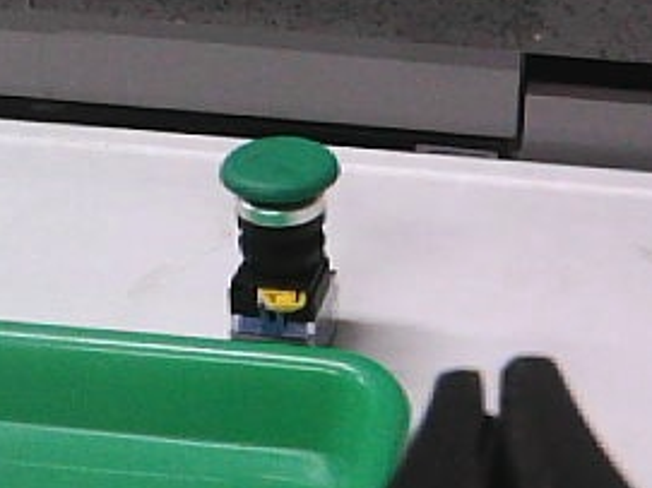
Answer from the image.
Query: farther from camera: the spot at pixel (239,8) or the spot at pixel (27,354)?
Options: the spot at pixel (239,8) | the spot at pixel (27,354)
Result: the spot at pixel (239,8)
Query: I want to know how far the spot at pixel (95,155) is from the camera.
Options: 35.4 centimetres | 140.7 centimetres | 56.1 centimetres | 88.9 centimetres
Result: 56.1 centimetres
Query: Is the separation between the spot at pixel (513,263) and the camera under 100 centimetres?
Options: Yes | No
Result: Yes
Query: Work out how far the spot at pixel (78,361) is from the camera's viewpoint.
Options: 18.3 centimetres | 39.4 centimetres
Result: 39.4 centimetres
